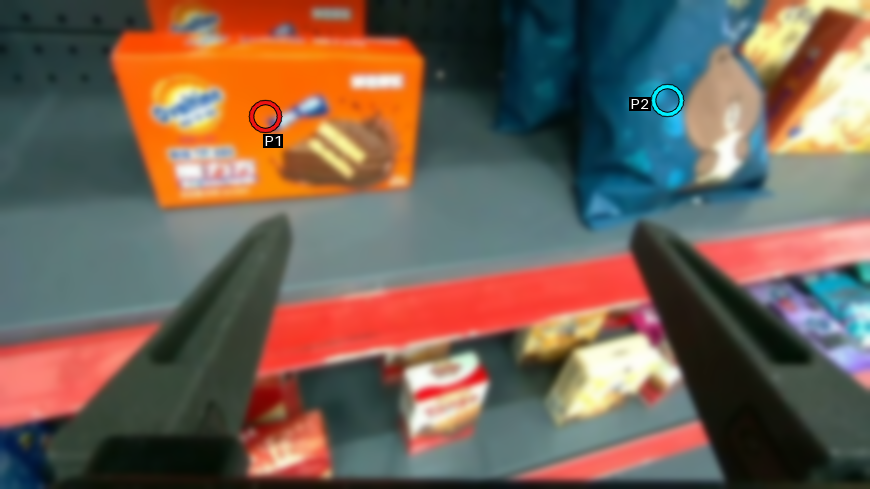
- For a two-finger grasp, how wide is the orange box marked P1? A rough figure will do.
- 4 in.
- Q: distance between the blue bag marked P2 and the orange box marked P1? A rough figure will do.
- 11 in.
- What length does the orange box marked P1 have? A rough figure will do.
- 7 in.
